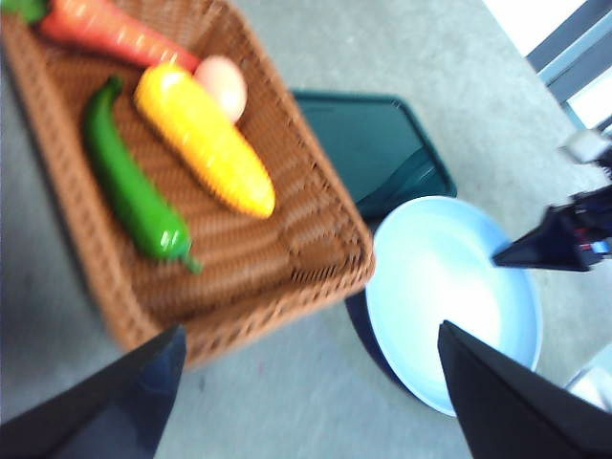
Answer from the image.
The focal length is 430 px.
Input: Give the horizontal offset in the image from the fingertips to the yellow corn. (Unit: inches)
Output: left by 3.1 inches
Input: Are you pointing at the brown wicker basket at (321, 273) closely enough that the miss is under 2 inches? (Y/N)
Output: N
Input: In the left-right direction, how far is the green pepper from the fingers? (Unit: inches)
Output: left by 4.6 inches
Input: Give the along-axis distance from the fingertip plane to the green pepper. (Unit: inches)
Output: 6.8 inches
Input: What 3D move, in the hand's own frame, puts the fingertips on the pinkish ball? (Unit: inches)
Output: left by 3.0 inches, up by 2.2 inches, forward by 10.8 inches
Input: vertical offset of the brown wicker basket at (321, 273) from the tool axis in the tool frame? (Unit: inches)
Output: down by 3.1 inches
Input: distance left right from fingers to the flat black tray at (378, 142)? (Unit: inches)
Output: right by 3.0 inches
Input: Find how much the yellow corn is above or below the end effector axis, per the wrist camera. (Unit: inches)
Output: up by 0.9 inches
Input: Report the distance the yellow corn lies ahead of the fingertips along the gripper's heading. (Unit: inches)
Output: 8.5 inches
